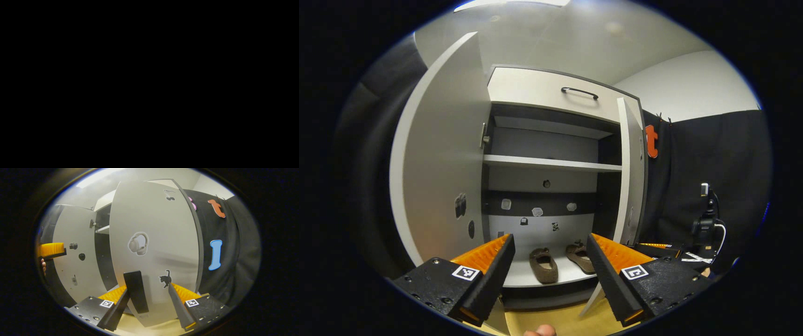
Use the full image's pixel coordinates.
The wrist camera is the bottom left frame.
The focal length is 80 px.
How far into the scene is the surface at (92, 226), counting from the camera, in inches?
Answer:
12.0in.
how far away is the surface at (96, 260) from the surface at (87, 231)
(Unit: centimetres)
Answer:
19.3cm.
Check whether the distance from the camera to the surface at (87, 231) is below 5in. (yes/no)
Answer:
No.
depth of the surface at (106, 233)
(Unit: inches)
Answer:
17.2in.
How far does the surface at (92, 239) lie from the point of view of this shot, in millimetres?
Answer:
319mm.
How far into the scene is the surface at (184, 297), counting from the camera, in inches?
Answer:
3.4in.
